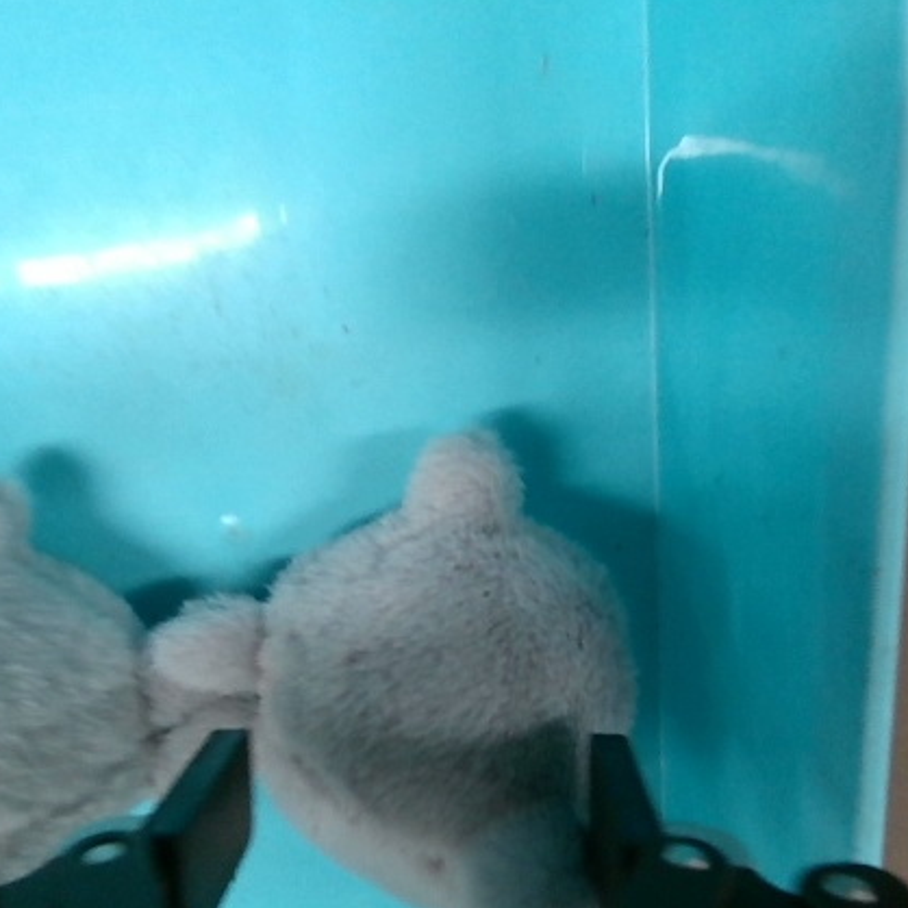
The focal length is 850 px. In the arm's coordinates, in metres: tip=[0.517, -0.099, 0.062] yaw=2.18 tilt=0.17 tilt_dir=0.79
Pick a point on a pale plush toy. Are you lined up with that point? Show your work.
Pale plush toy: pixel (426, 674)
Spot straight below the gripper: (416, 801)
Gap right in the picture ≈ 0.003 m
Gap up in the picture ≈ 0.025 m
Picture right, in the arm's axes = (cos(yaw), sin(yaw)) = (cos(2.18), sin(2.18)) = (-0.572, 0.820)
Picture up, in the arm's axes = (-sin(yaw), cos(yaw)) = (-0.820, -0.572)
Move = gap right * picture right + gap up * picture up = 0.003 * (-0.572, 0.820) + 0.025 * (-0.820, -0.572) = (-0.022, -0.012) m
Goal = tip + move = (0.517, -0.099) + (-0.022, -0.012) = (0.495, -0.111) m
Length of the move = sqrt((-0.022)^2 + (-0.012)^2) = 0.025 m
Lined up (within 0.02 m)? 0.025 >= 0.02, so no
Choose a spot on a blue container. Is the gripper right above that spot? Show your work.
Blue container: pixel (170, 235)
Spot straight below the gripper: (416, 801)
Gap right in the picture ≈ -0.055 m
Gap up in the picture ≈ 0.109 m
Picture right, in the arm's axes = (cos(yaw), sin(yaw)) = (cos(2.18), sin(2.18)) = (-0.572, 0.820)
Picture up, in the arm's axes = (-sin(yaw), cos(yaw)) = (-0.820, -0.572)
Move = gap right * picture right + gap up * picture up = -0.055 * (-0.572, 0.820) + 0.109 * (-0.820, -0.572) = (-0.058, -0.107) m
Goal = tip + move = (0.517, -0.099) + (-0.058, -0.107) = (0.459, -0.206) m
Length of the move = sqrt((-0.058)^2 + (-0.107)^2) = 0.122 m
Lined up (within 0.02 m)? 0.122 >= 0.02, so no
